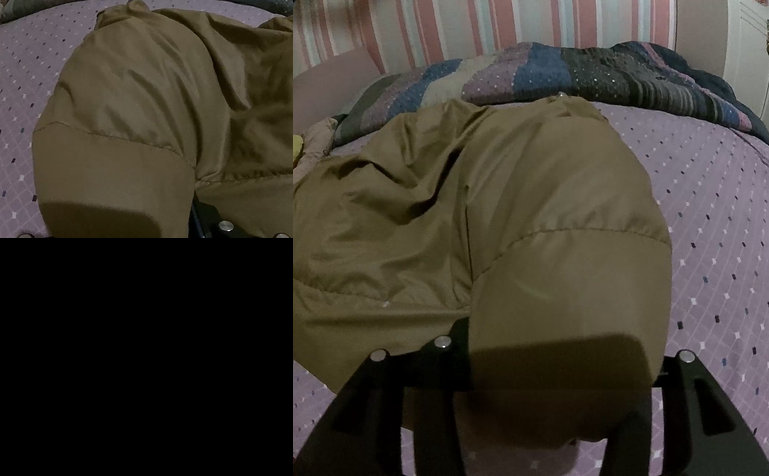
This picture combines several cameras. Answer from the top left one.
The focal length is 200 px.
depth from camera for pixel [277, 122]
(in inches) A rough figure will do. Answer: The camera is 5 inches from pixel [277, 122].
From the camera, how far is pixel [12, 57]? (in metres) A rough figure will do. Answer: Estimated at 0.40 metres.
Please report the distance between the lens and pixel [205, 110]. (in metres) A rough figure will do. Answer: I'd estimate 0.14 metres.
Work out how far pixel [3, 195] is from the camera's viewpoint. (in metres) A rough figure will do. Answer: I'd estimate 0.20 metres.
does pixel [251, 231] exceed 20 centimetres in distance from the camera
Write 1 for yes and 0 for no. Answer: 0
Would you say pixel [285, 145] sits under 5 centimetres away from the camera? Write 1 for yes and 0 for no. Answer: 0
